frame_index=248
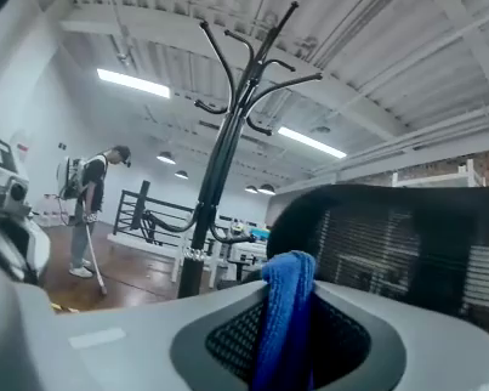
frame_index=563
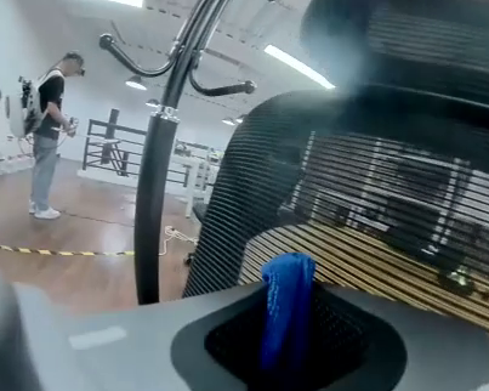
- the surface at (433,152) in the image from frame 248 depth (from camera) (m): 1.7
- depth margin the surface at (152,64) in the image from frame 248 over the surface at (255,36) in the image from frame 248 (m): 0.9
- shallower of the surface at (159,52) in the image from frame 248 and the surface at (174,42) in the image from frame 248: surface at (174,42) in the image from frame 248
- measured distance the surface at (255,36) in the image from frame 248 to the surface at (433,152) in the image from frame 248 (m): 2.9
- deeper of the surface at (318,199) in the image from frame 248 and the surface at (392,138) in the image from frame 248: surface at (392,138) in the image from frame 248
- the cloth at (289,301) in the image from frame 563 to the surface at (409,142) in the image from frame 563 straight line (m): 0.1
